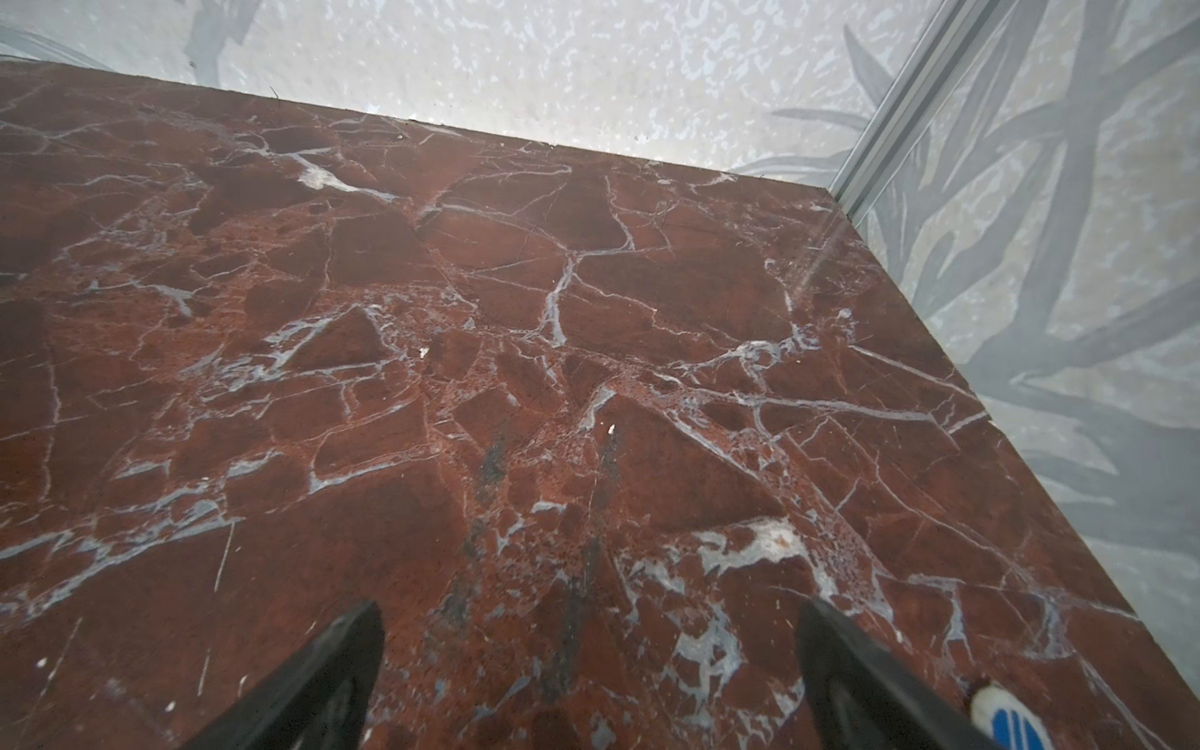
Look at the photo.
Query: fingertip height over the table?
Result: 69 millimetres
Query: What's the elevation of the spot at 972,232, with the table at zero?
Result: 33 millimetres
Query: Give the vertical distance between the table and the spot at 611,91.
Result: 34 millimetres
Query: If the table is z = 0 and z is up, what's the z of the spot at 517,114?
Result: 0 millimetres
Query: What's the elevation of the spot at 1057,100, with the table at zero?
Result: 116 millimetres
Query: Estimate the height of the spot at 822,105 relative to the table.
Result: 56 millimetres
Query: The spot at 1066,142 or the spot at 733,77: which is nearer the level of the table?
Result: the spot at 733,77
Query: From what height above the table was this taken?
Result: 173 millimetres
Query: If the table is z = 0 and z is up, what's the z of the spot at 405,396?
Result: 0 millimetres
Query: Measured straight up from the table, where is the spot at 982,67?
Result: 112 millimetres
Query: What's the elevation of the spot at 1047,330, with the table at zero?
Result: 24 millimetres
